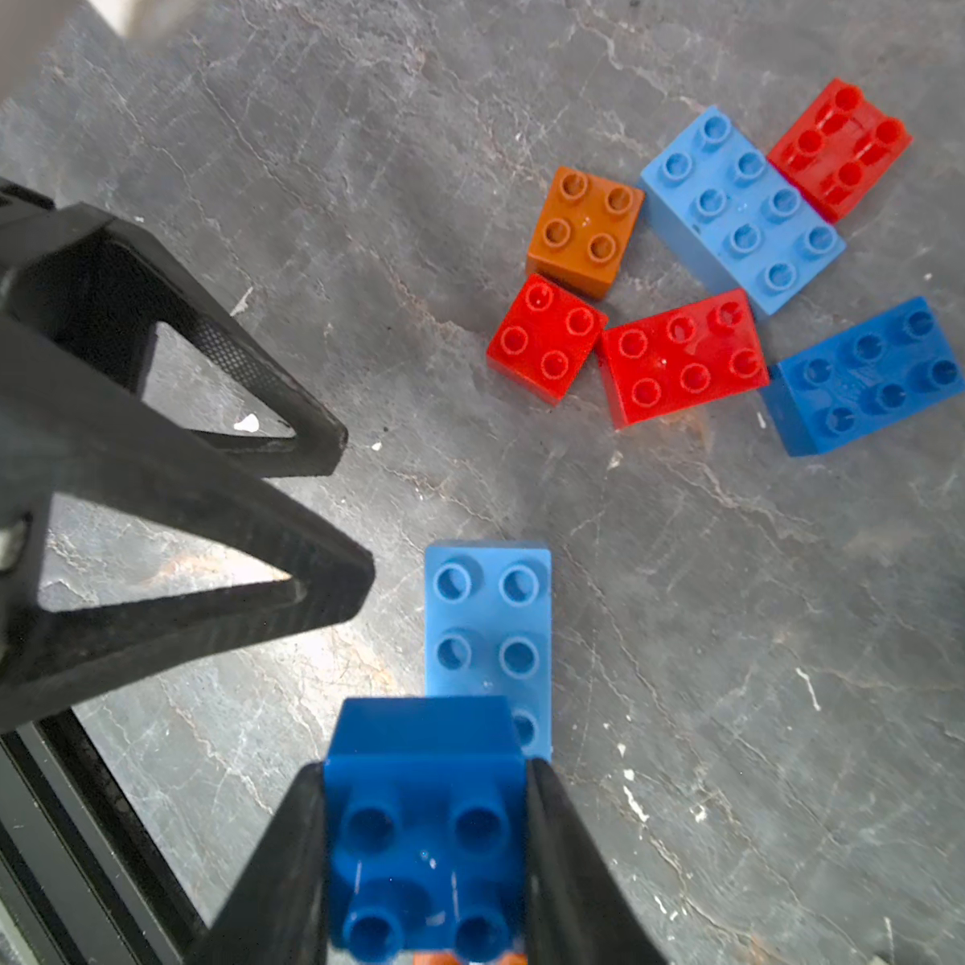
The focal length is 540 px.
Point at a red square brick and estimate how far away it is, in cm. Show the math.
Location: (541, 337)
Opposite edges: (518, 381), (573, 294)
Apparent span = √((573 - 518)² + (381 - 294)²) = 103 px
True span ≈ 3.4 cm
Distance = focal length · true span / apparent span = 540 · 3.4 / 103 = 17.8 cm
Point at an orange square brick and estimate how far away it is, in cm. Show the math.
Location: (586, 231)
Opposite edges: (539, 217), (625, 248)
Apparent span = √((625 - 539)² + (248 - 217)²) = 91 px
True span ≈ 3.1 cm
Distance = focal length · true span / apparent span = 540 · 3.1 / 91 = 18.4 cm
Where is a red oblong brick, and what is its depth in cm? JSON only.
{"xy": [680, 353], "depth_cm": 18.5}
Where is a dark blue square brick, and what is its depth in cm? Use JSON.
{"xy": [427, 844], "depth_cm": 8.4}
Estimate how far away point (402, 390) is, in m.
0.217
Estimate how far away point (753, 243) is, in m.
0.179
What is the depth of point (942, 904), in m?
0.187
